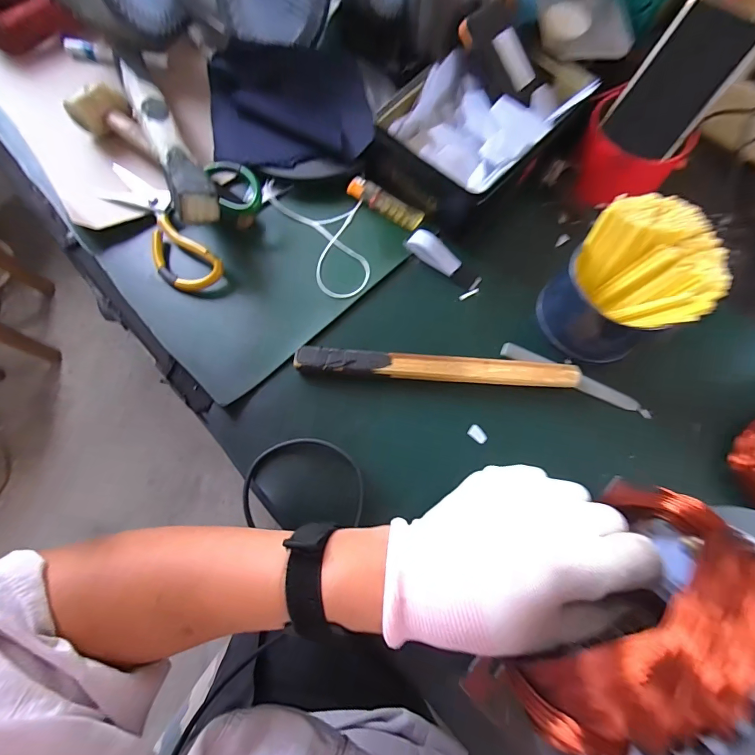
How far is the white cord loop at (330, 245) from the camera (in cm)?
40.6
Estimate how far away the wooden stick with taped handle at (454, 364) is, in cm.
35.5
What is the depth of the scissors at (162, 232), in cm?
40.0
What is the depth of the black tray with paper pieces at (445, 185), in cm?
41.3
